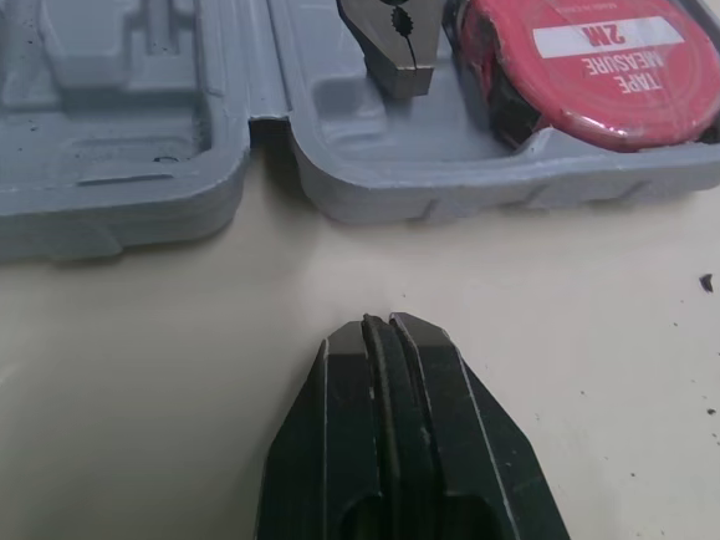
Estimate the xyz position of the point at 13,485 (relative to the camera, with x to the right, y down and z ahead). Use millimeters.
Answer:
(-57, 36, 78)

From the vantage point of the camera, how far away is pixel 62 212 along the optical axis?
0.079 metres

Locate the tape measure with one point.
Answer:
(600, 56)

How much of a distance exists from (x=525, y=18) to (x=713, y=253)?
7.6 cm

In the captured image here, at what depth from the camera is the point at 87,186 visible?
0.082m

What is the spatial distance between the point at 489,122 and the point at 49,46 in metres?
0.100

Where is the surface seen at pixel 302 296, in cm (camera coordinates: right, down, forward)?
(-1.2, 0.5, 10.2)

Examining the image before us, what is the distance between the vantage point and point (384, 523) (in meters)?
0.059

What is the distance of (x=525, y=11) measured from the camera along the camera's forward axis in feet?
0.394

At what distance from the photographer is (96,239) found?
0.088m

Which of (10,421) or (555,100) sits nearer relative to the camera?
(10,421)

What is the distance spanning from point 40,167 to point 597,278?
124 millimetres

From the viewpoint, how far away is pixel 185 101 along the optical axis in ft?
0.342

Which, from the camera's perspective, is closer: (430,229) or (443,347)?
(443,347)

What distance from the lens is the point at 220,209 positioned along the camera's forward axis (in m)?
0.091

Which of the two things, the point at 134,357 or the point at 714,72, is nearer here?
the point at 134,357

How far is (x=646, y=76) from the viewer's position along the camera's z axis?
11.5cm

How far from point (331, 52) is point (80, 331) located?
7.9 centimetres
